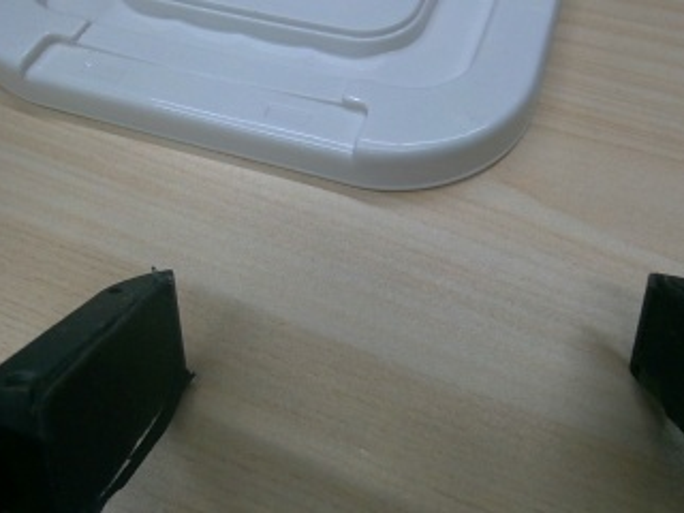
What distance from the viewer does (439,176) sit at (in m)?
0.11

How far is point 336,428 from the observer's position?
0.09 m

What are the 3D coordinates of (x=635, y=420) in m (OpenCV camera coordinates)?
(0.059, 0.033, 0.089)

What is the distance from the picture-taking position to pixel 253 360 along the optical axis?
3.90 inches

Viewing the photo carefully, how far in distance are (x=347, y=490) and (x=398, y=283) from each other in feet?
0.14

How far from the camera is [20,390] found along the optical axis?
5.1cm

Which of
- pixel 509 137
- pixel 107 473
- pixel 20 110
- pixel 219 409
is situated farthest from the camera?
pixel 20 110

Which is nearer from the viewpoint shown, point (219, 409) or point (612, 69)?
point (219, 409)

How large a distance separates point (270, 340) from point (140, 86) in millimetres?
76

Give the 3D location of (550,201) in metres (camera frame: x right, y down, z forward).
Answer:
(0.052, -0.014, 0.113)

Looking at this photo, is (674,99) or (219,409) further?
(674,99)

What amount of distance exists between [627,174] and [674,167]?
0.043ft

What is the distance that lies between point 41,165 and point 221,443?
0.09 meters

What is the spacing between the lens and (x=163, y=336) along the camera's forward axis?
7.6 cm

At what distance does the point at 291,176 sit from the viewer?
120 mm

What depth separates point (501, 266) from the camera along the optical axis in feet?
0.35

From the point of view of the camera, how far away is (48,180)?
0.406 ft

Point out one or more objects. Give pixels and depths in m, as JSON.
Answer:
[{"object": "white lid", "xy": [266, 73], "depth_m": 0.125}]
